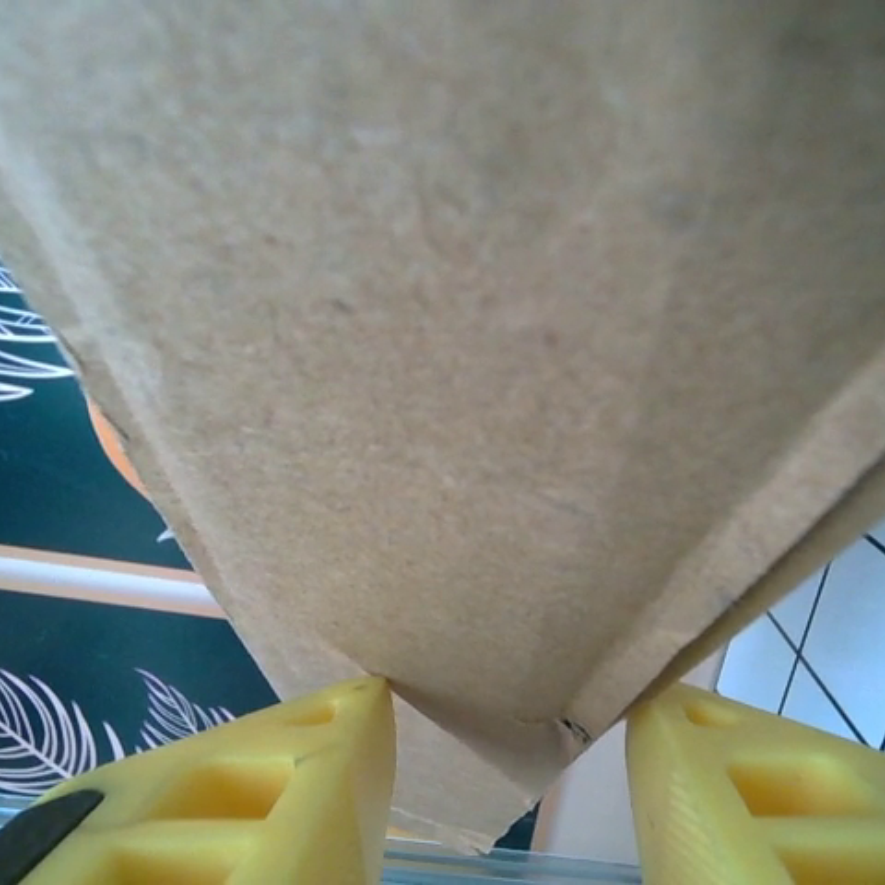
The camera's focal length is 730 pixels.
Query: Would you say the paper box at pixel [502, 369] is less than 9 centimetres from the gripper's fingertips? (yes/no)
Result: yes
